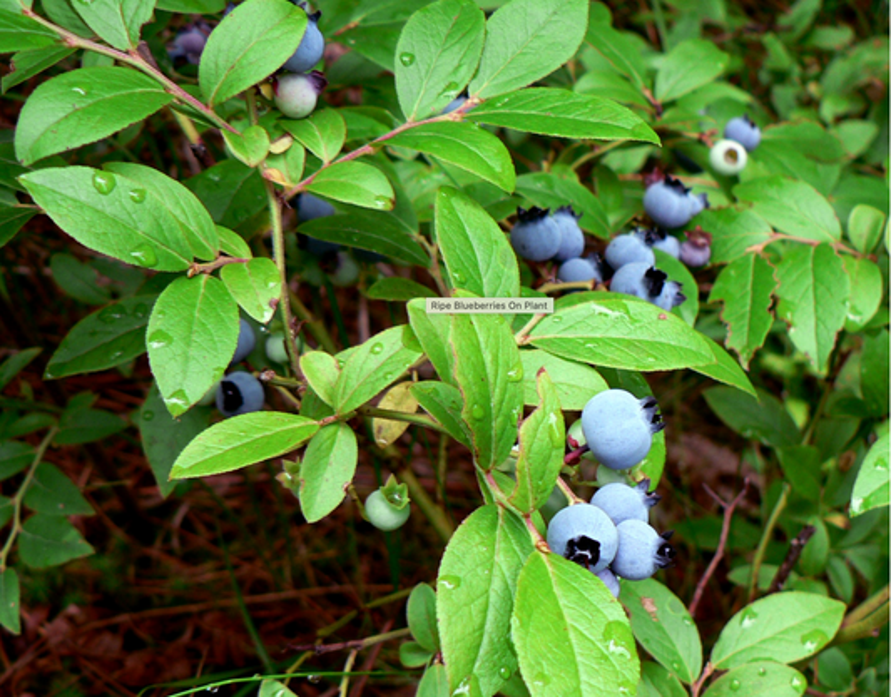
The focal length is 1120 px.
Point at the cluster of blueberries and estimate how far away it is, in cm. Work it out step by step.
Location: (614, 503)
Edge pixels: (612, 594), (621, 390)
Apparent span = √((621 - 612)² + (594 - 390)²) = 204 px
Actual span ≈ 2.4 cm
Depth = focal length · actual span / apparent span = 1120 · 2.4 / 204 = 13.2 cm
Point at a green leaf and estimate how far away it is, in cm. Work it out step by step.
Location: (482, 590)
Edge pixels: (480, 691), (490, 505)
Apparent span = √((490 - 480)² + (691 - 505)²) = 186 px
Actual span ≈ 1.9 cm
Depth = focal length · actual span / apparent span = 1120 · 1.9 / 186 = 11.4 cm
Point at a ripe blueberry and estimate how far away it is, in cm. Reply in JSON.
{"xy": [621, 427], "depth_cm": 12.9}
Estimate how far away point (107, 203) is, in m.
0.129
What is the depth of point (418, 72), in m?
0.149
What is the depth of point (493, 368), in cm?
12.3
